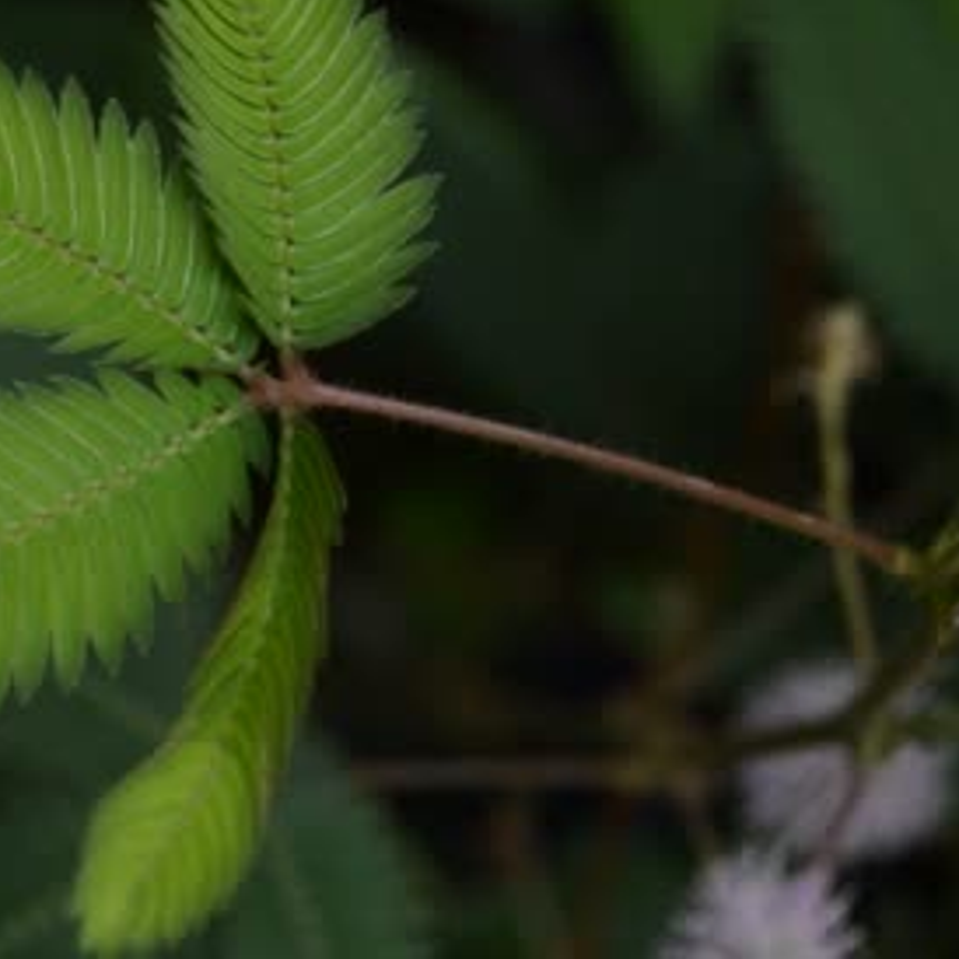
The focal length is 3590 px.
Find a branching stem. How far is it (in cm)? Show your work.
Position in the image: (575, 456)
Endpoints: (260, 379), (904, 554)
Span in the image = sqrt((904 - 260)^2 + (554 - 379)^2) = 667 px
Physical span: about 4.5 cm
Distance = focal length * physical span / span in the image = 3590 * 4.5 / 667 = 24.2 cm
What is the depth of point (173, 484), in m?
0.236
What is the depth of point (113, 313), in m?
0.238
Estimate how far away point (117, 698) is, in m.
0.332
